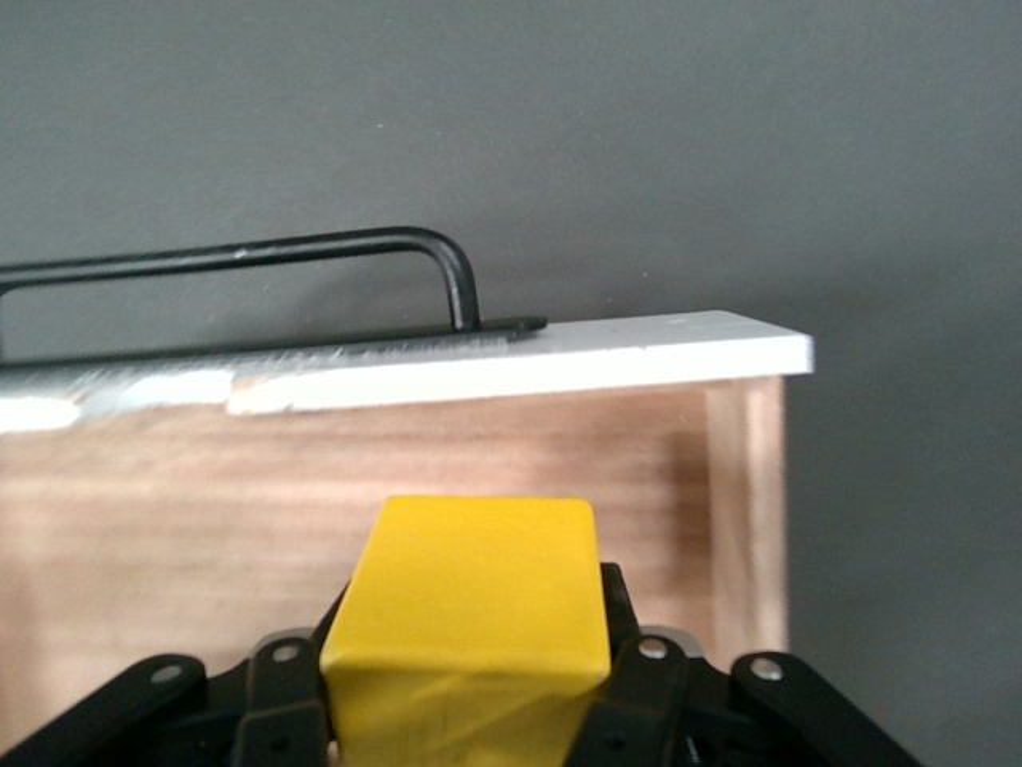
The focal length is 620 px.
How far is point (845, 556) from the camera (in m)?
0.350
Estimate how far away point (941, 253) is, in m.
0.312
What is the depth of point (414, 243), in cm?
18.1
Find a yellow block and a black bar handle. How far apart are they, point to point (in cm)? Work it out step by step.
Yellow block: at (467, 655), depth ≈ 10.7 cm
Black bar handle: at (441, 248), depth ≈ 18.1 cm
Gap in the image plane ≈ 8.8 cm
Depth gap = 18.1 − 10.7 = 7.4 cm
Total distance = √(gap in the image plane² + depth gap²) = √(8.8² + 7.4²) = 11.5 cm
